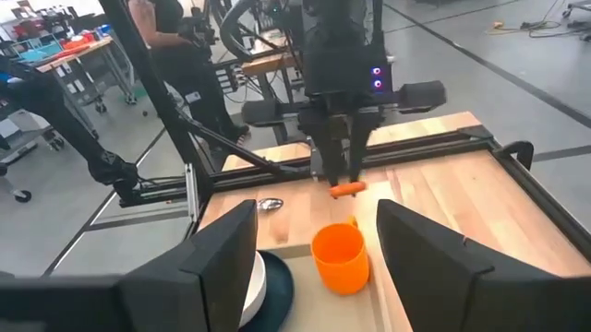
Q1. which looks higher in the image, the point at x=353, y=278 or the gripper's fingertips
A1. the gripper's fingertips

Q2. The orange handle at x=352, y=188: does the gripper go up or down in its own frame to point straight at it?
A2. down

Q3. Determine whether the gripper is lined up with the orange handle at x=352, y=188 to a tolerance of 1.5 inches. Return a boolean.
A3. false

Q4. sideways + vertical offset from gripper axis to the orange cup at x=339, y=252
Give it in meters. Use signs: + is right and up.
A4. 0.068, -0.271

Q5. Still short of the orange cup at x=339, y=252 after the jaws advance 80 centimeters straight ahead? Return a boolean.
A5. false

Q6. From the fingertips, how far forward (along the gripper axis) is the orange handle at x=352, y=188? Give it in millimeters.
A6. 171

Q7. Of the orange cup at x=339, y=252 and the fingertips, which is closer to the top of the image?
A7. the fingertips

